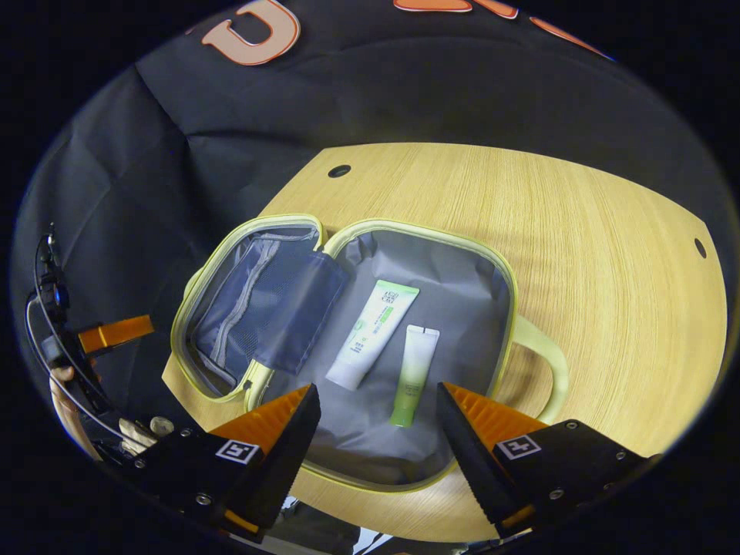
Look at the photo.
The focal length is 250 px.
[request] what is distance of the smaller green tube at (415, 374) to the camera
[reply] The smaller green tube at (415, 374) is at a depth of 0.222 m.
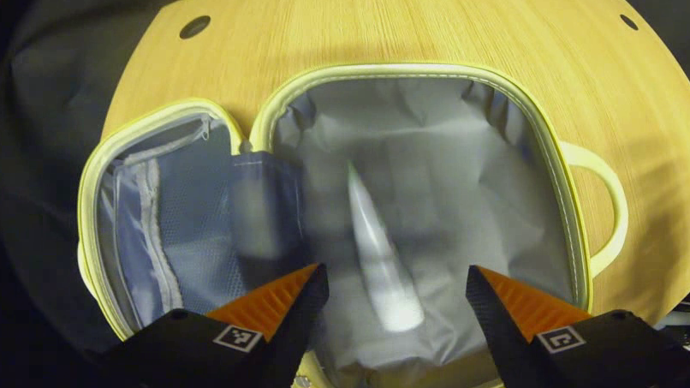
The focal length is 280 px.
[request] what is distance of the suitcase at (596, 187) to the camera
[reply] The suitcase at (596, 187) is at a depth of 0.215 m.
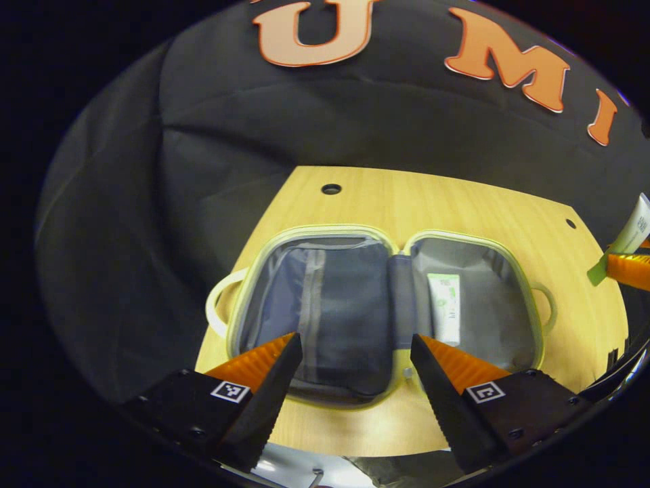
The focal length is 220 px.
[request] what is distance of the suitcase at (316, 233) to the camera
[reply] The suitcase at (316, 233) is at a depth of 0.345 m.
